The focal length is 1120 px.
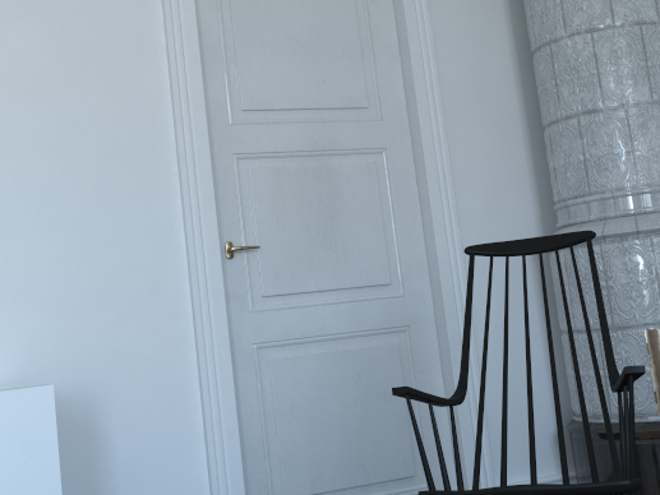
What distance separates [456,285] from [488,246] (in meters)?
1.09

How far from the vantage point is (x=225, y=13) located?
4.32 metres

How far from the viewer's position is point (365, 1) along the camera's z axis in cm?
461

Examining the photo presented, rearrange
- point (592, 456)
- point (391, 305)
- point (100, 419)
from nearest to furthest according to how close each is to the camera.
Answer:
point (592, 456) < point (100, 419) < point (391, 305)

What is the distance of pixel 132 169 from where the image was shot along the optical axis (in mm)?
4009

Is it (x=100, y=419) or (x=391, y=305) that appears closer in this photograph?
(x=100, y=419)

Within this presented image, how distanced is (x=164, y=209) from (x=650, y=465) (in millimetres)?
1979

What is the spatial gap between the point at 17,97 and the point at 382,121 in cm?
149

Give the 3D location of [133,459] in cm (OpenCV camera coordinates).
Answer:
(-68, 72, 390)

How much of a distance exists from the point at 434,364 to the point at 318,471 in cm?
65

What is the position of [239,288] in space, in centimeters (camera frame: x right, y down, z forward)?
(-34, 15, 421)

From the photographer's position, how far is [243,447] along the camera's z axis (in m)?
4.15

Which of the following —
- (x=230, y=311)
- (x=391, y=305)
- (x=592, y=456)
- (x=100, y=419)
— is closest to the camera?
(x=592, y=456)

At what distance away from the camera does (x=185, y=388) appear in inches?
158

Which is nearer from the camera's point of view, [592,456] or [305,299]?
[592,456]

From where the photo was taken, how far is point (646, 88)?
4.32 meters

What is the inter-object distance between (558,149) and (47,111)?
200cm

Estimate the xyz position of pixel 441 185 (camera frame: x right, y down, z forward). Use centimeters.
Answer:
(45, -25, 458)

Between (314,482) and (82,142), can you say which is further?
(314,482)

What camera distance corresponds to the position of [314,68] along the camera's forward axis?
14.6 feet

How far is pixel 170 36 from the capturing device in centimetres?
410

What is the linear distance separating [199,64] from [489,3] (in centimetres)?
141

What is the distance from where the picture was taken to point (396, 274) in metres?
4.53
